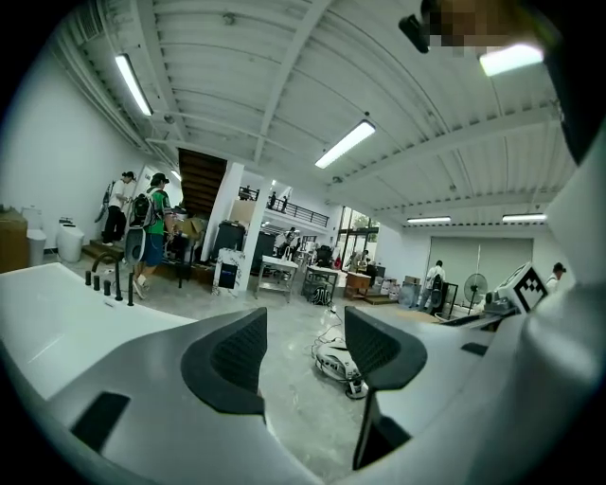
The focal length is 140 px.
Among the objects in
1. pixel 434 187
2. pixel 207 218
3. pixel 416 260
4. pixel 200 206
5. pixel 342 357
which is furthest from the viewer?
pixel 416 260

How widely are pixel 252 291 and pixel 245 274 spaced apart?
0.429m

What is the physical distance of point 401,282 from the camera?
15.510 ft

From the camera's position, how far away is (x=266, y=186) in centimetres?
293.3

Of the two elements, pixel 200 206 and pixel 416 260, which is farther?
pixel 416 260

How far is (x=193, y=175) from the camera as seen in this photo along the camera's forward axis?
3058mm

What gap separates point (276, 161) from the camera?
2958mm

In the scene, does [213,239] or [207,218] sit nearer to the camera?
[213,239]

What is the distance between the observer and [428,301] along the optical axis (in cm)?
315.1

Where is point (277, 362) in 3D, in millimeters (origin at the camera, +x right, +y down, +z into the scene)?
(-275, 1180, 1124)

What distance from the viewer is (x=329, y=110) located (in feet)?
4.705

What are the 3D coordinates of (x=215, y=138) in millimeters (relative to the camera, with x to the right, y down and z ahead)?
(-1922, -2172, 2330)

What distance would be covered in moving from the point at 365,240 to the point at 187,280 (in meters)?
5.309

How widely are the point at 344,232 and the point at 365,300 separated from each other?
2452 millimetres

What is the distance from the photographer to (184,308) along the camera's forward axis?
1434mm

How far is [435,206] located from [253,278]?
15.166 ft

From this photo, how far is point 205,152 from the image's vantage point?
8.099ft

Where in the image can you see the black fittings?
(109, 283)
